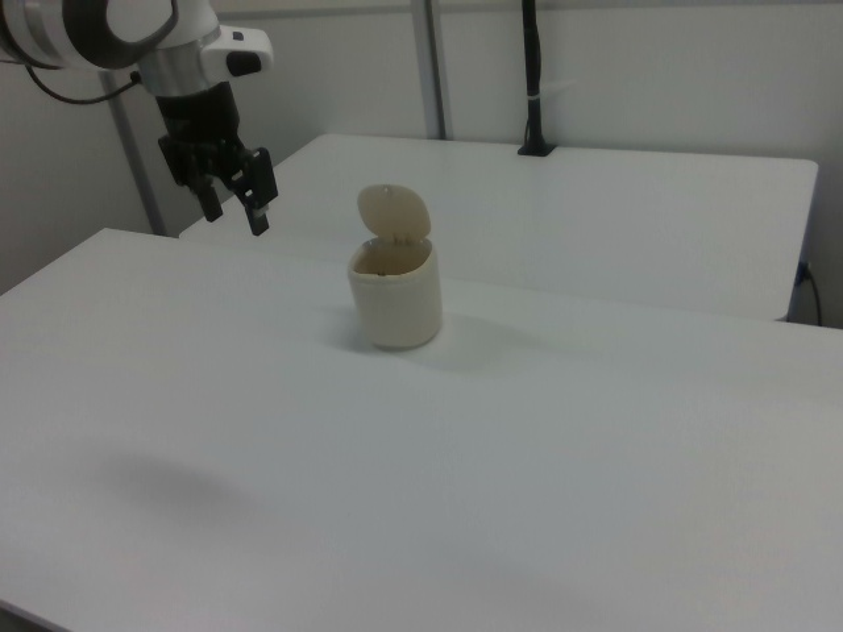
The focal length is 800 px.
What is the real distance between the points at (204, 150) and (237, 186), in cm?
5.0
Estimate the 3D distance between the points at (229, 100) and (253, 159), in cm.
6.4
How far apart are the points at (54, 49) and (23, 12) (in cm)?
3.6
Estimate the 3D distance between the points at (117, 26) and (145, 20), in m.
0.028
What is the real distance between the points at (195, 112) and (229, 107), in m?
0.038
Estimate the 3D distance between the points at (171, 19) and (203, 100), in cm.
9.8
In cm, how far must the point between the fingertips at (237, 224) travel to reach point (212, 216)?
3.5
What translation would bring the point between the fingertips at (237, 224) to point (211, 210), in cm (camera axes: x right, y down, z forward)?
-3.2, -1.8, 0.7
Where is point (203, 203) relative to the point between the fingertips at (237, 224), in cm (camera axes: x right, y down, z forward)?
-3.8, -2.3, -0.5
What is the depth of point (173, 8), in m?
0.699
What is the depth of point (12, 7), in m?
0.656
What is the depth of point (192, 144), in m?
0.810
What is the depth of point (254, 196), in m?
0.844
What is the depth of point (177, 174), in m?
0.900
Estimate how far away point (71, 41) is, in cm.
64.6
